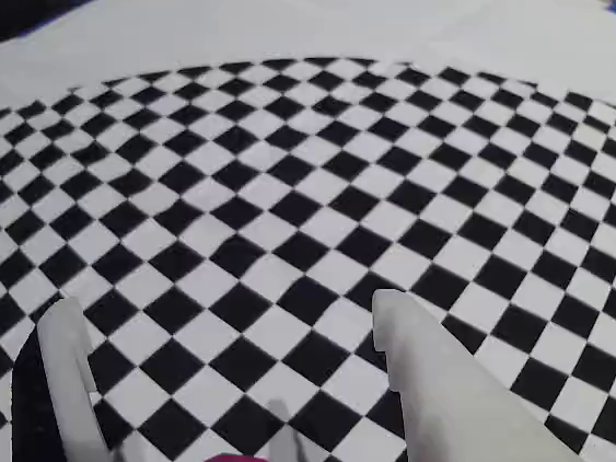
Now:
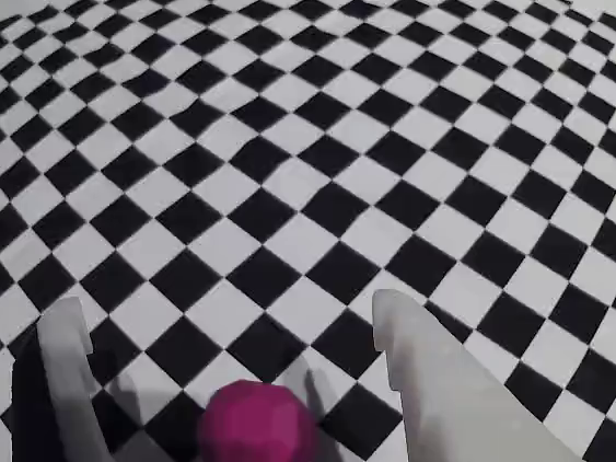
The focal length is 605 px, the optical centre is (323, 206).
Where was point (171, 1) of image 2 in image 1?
[152, 101]
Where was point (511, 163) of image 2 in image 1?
[475, 249]
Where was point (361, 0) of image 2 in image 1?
[333, 96]
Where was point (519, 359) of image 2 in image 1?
hidden
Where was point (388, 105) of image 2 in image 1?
[359, 200]
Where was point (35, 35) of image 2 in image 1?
[25, 131]
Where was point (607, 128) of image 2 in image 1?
[570, 207]
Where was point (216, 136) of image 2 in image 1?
[198, 233]
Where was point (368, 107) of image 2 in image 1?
[339, 203]
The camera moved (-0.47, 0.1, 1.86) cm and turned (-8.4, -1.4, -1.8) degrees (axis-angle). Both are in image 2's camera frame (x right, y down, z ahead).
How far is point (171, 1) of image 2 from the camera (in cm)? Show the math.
Same point in image 1: (152, 101)
Lens distortion: too large to triangulate
Estimated depth ~ 33.2 cm
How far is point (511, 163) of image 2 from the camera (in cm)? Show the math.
Same point in image 1: (475, 249)
Lens distortion: too large to triangulate
Estimated depth ~ 24.8 cm
